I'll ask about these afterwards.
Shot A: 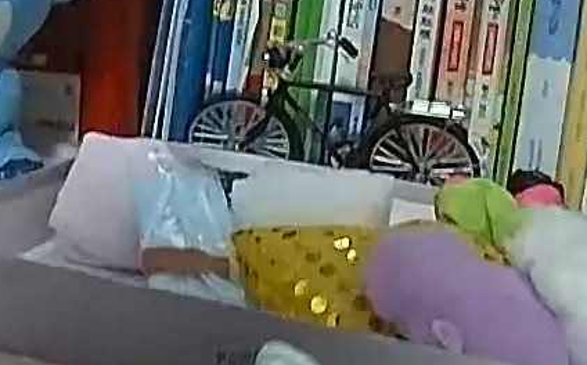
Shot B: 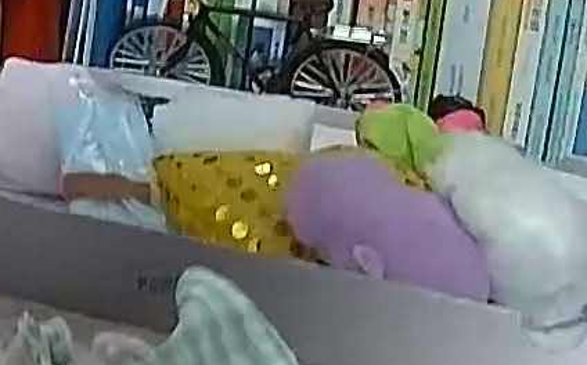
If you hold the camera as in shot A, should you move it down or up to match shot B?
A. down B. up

A

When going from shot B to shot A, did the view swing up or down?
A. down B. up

B

